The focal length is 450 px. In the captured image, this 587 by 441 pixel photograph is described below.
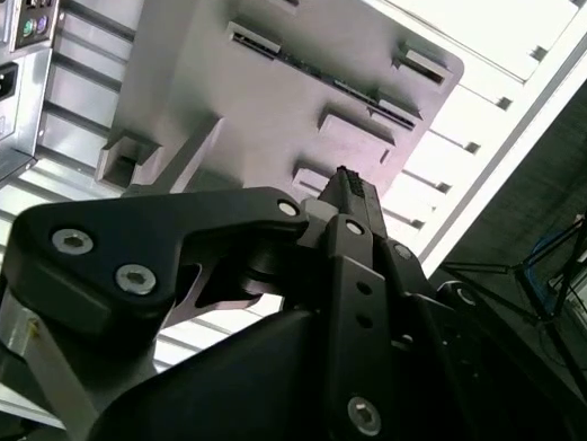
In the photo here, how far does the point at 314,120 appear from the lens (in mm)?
335

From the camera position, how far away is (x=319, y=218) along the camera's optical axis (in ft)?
0.43

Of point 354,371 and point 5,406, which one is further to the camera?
point 5,406

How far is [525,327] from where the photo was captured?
1451 millimetres

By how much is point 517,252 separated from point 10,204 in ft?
4.44

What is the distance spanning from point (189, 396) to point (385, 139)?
11.51 inches

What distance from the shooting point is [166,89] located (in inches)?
13.16

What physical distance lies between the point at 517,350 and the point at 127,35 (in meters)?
0.32

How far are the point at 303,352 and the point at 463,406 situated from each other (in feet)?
0.10

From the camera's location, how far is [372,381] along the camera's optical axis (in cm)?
7.2

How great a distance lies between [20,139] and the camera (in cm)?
35.8

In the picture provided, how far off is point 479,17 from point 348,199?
22.7cm

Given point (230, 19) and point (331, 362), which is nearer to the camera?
point (331, 362)

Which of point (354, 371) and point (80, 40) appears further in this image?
point (80, 40)

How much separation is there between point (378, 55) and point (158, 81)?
160 millimetres

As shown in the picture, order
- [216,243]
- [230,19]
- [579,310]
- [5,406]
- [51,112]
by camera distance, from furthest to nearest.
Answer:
[579,310] > [5,406] > [51,112] > [230,19] > [216,243]

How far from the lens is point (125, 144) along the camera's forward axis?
347 mm

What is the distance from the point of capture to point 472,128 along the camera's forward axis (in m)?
0.34

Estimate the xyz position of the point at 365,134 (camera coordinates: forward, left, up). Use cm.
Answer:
(32.7, -5.3, 6.3)

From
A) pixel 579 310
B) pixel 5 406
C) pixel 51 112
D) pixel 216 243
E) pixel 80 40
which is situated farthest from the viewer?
pixel 579 310

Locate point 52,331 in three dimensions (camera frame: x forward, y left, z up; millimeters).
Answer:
(75, 40, -18)

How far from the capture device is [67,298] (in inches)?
2.87

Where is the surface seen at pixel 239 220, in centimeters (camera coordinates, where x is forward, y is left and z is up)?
(10.5, 1.2, 0.0)
